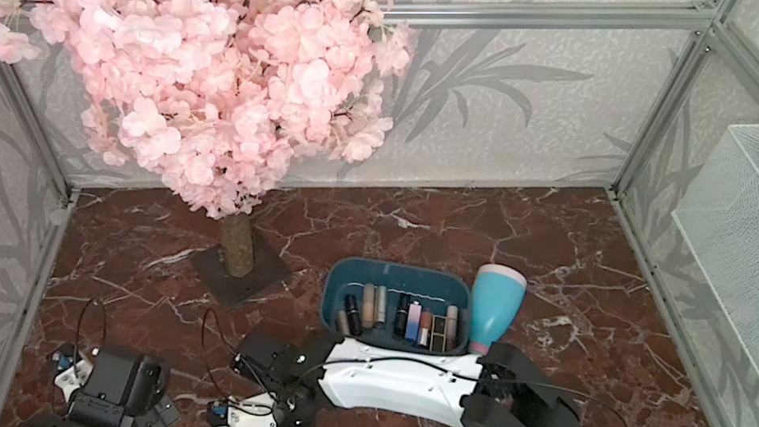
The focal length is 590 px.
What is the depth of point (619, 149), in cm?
121.2
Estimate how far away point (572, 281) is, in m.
1.085
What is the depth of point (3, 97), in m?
1.057
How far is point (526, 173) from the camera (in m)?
1.266
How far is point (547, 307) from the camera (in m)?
1.049
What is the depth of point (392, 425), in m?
0.907
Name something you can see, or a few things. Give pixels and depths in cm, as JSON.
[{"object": "pink cherry blossom tree", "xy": [272, 45], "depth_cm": 67.5}]
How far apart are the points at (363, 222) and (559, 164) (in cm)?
44.4
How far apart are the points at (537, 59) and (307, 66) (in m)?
0.604
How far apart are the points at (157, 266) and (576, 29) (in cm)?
85.8
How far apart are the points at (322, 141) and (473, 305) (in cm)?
41.6
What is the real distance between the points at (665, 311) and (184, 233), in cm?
91.5
